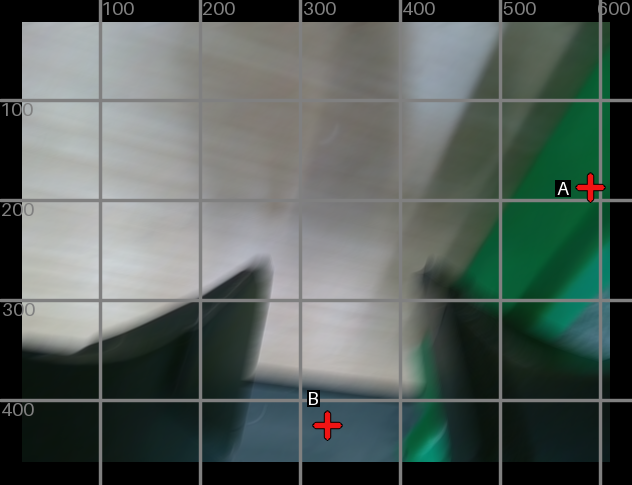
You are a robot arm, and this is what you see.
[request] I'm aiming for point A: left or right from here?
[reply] Right
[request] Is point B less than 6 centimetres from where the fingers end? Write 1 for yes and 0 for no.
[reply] 0
